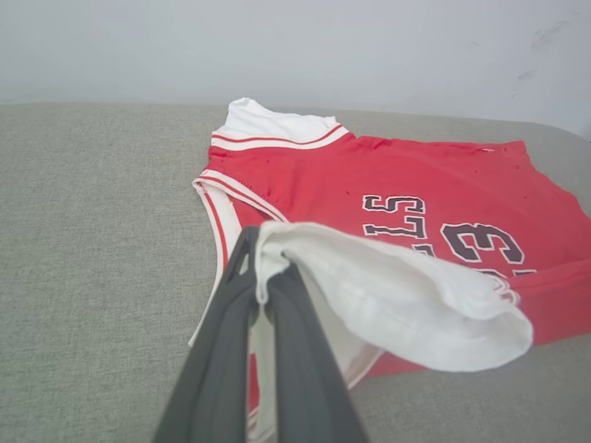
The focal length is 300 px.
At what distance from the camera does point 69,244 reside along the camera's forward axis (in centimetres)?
21.5

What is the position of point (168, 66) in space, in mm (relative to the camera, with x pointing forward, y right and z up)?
(489, -217, 267)

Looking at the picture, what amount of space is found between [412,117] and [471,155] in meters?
0.112

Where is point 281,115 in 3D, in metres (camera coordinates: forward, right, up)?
(0.386, -0.018, 0.139)

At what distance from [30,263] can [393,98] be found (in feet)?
2.247

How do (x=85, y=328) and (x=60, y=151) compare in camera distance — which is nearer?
(x=85, y=328)

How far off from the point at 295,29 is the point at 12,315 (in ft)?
1.775

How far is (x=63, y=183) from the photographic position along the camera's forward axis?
0.824ft

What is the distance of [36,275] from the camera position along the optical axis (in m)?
0.195

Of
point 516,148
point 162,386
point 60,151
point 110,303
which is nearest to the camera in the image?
point 162,386

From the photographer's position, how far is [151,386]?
0.173 m

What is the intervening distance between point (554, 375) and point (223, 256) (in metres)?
0.276

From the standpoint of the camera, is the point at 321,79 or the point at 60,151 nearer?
the point at 60,151

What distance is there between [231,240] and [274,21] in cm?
42.5

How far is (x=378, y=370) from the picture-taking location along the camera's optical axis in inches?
8.25

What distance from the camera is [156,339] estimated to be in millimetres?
188

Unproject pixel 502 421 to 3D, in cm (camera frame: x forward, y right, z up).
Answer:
(21.1, 14.2, -13.8)

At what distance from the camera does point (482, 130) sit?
1.615 ft

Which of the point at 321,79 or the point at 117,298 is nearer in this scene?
the point at 117,298

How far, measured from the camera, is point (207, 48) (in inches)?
19.10

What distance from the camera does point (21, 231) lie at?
21.3 cm

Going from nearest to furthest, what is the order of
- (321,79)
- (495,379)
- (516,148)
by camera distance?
(495,379) < (516,148) < (321,79)

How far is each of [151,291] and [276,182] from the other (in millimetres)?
148
